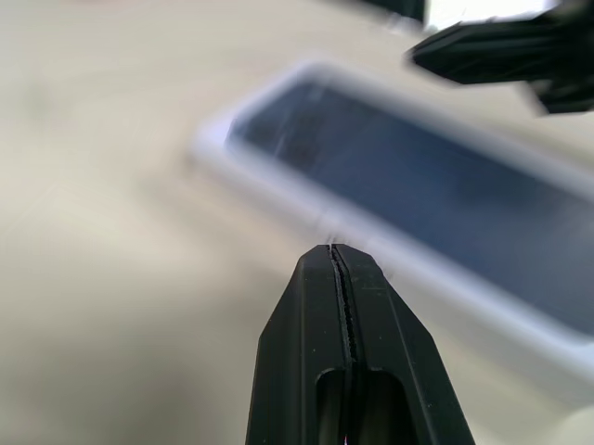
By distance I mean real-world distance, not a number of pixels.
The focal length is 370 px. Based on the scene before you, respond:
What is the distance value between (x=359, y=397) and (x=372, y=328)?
11 mm

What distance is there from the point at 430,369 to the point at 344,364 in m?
0.014

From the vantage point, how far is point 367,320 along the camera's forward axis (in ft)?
0.211

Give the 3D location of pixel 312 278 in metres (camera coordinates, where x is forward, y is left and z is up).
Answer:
(0.073, -0.003, -0.011)

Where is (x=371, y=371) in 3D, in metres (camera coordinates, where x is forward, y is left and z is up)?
(0.057, -0.012, -0.023)

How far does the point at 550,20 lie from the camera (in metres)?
0.184

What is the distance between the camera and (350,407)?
61 millimetres

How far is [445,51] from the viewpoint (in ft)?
0.625

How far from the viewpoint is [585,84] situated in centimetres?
18.4

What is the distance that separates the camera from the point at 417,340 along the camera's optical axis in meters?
0.063

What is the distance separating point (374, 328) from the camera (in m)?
0.063

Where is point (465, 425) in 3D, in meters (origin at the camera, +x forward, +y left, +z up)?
(0.053, -0.025, -0.030)

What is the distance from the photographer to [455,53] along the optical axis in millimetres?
191

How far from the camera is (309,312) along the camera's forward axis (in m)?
0.065
